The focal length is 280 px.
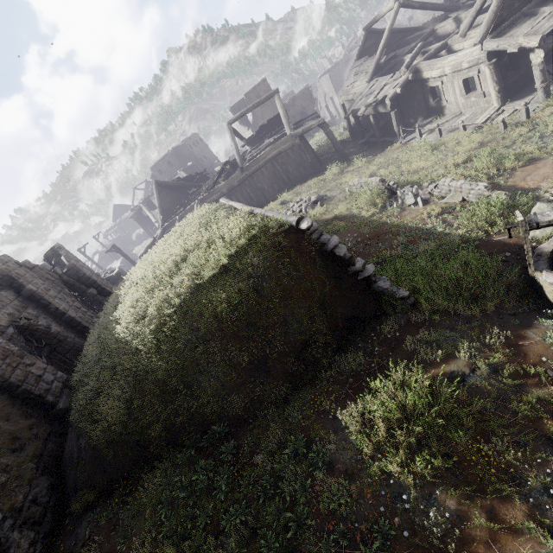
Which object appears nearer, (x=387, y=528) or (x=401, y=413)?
(x=387, y=528)

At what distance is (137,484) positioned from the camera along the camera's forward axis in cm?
529

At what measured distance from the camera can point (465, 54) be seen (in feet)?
46.4

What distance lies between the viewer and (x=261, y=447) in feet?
16.7

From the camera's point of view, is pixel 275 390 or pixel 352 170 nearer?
pixel 275 390

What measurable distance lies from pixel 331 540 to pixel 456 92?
2086 centimetres

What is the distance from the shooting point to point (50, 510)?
19.4ft

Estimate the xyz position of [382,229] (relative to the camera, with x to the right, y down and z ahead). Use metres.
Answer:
(3.86, -1.72, 10.09)

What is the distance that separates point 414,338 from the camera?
5555 millimetres

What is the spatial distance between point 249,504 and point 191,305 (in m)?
3.69

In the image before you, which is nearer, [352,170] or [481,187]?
[481,187]

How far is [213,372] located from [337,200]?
38.3ft

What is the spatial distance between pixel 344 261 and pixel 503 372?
3308 millimetres

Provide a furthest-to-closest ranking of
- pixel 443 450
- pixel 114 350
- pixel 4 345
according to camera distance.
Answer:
pixel 4 345
pixel 114 350
pixel 443 450

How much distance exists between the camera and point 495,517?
10.6ft

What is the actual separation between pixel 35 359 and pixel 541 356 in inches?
473

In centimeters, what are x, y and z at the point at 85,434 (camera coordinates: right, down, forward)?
(-407, 335, 588)

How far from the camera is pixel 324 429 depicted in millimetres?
4883

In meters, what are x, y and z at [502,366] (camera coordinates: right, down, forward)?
(3.69, 1.48, 4.52)

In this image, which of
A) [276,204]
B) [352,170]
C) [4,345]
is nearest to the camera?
[4,345]

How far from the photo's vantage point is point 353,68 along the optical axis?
2419 centimetres

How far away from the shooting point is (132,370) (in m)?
5.76

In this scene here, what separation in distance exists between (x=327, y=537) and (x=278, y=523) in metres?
0.71
